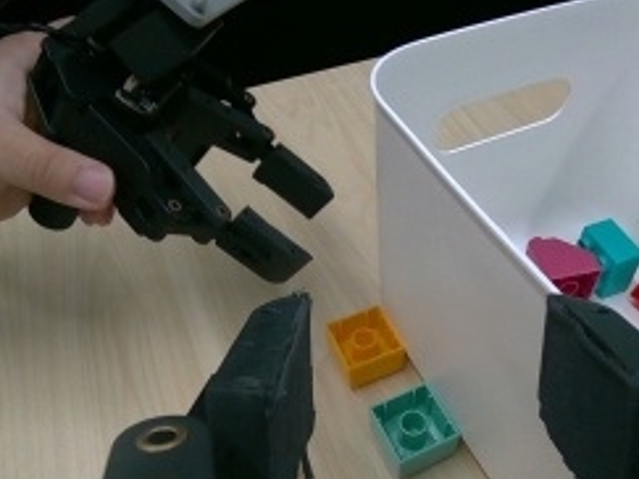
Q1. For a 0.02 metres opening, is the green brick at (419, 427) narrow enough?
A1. No

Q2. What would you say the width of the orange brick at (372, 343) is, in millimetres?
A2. Roughly 33 millimetres

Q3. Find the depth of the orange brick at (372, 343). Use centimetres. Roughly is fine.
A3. Roughly 29 centimetres

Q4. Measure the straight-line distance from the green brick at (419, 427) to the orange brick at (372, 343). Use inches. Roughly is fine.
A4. Roughly 2 inches

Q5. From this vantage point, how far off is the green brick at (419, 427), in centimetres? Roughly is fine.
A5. Roughly 27 centimetres

